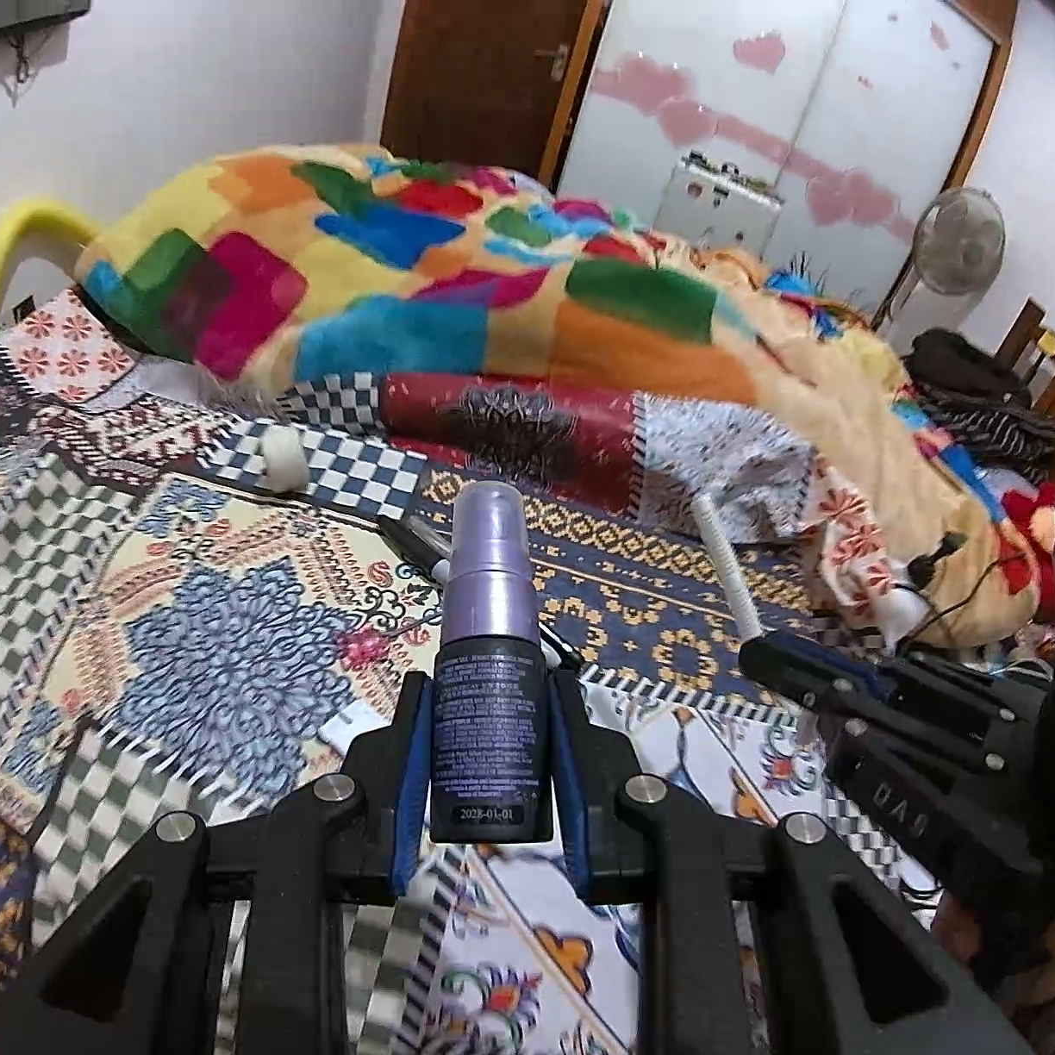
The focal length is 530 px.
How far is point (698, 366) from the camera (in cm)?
41.1
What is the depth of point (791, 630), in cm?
31.9
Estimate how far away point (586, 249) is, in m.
0.69
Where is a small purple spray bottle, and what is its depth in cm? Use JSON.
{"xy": [489, 783], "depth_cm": 9.3}
